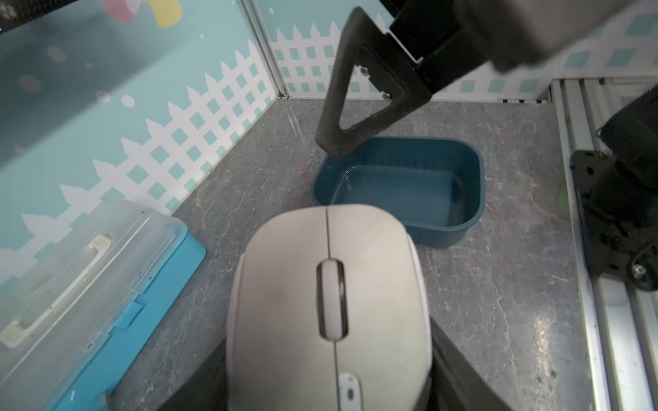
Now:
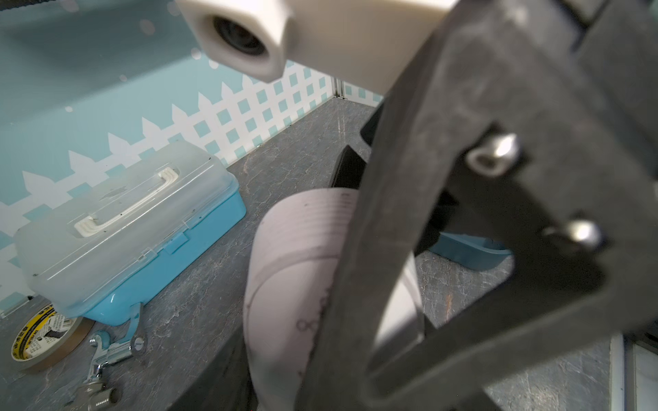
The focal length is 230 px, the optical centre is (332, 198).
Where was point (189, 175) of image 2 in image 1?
[123, 238]
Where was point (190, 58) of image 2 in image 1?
[98, 102]
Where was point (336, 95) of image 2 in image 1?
[280, 95]
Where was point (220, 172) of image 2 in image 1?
[161, 221]
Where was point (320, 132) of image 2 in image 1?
[270, 141]
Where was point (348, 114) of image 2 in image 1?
[294, 113]
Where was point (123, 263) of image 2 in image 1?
[69, 360]
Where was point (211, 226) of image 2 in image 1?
[169, 280]
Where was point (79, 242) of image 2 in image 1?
[6, 356]
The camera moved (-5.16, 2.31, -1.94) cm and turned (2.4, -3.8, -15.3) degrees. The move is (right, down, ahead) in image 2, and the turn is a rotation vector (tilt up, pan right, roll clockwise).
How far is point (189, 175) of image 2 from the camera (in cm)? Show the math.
Match in image 1: (123, 238)
Lens distortion: small
Without the rotation = (123, 238) rotated by (-2.4, 3.8, 15.3) degrees = (145, 194)
Shift in x = 145 - 189 = -44 px
Pixels from centre = 145 - 332 = -187 px
Depth = (focal length * move right - pixels from centre * move ahead) / shift = (230 * (-5.16) - (-187) * (-1.94)) / (-44) = (-1186.8 - 362.78) / (-44) = -1549.58 / (-44) = 35.2 cm
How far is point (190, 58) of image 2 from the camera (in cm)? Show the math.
Match in image 1: (98, 102)
Lens distortion: small, but non-square pixels can throw off triangulation
Estimated depth ~ 47.6 cm
